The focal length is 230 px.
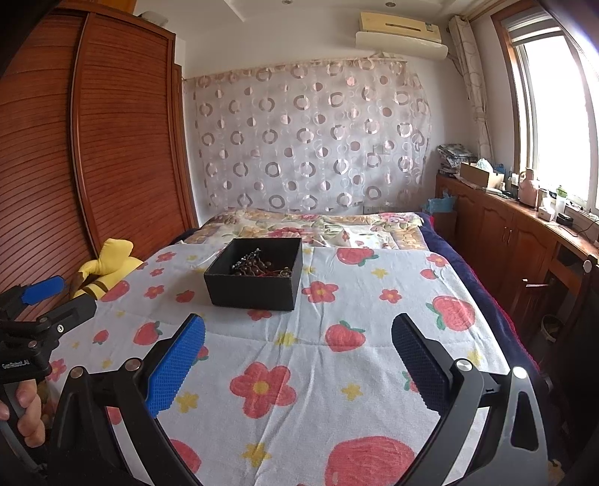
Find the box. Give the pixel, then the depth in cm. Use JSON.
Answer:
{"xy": [257, 279], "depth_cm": 29.6}

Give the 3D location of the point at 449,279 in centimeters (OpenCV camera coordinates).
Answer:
(27.0, 4.8, 34.7)

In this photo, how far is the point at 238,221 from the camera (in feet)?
4.524

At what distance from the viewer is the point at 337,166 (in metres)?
2.010

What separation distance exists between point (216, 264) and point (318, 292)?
164mm

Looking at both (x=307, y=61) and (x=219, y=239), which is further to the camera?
(x=307, y=61)

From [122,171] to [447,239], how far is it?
7.323 feet

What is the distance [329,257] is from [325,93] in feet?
6.282

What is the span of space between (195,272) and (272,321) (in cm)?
21.9

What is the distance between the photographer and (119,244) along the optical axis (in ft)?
1.972

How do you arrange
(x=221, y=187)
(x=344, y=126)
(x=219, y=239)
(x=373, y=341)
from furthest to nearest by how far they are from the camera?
(x=221, y=187) > (x=344, y=126) > (x=219, y=239) > (x=373, y=341)

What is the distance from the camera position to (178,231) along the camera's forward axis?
51.32 inches

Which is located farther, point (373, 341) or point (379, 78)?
point (379, 78)

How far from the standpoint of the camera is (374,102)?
1.674 metres

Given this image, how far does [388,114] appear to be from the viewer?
67.01 inches

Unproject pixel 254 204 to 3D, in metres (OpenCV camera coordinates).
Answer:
(-0.445, -0.479, 2.266)

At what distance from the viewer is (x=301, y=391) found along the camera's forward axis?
0.203m

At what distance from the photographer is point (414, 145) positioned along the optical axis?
70.25 inches
